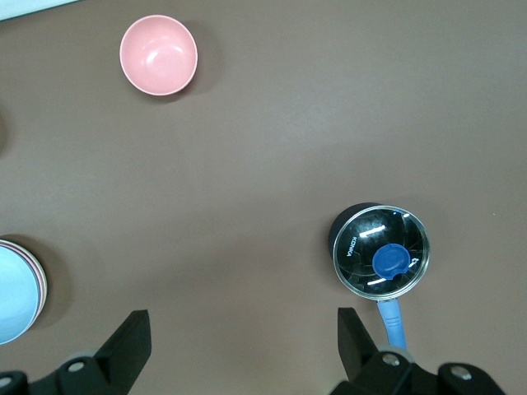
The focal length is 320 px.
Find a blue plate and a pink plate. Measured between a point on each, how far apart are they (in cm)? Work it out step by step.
Blue plate: pixel (19, 283), depth ≈ 62.4 cm
Pink plate: pixel (158, 53), depth ≈ 59.9 cm
Gap in the image plane ≈ 52.6 cm
Depth gap = 62.4 - 59.9 = 2.5 cm
Distance = sqrt(gap in the image plane^2 + depth gap^2) = sqrt(52.6^2 + 2.5^2) = 52.7 cm
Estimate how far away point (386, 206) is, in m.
0.560
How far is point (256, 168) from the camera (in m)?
0.628
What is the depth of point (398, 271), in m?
0.536
